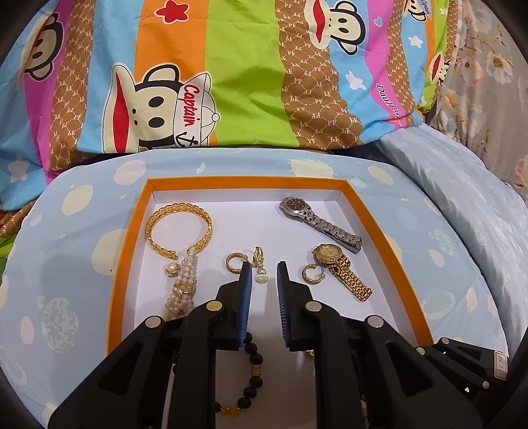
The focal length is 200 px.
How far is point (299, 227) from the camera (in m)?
0.192
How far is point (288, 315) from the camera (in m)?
0.076
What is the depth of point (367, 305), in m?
0.141
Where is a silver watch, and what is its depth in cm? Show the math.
Position in the image: (296, 209)
Edge pixels: (282, 200), (361, 245)
Span in the image = √((361 − 282)² + (245 − 200)²) = 91 px
Real span ≈ 8.9 cm
Distance = focal length × real span / span in the image = 200 × 8.9 / 91 = 19.6 cm
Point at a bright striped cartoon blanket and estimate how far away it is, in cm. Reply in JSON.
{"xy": [299, 58], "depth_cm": 32.8}
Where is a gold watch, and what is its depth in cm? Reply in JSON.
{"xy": [329, 255], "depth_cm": 16.2}
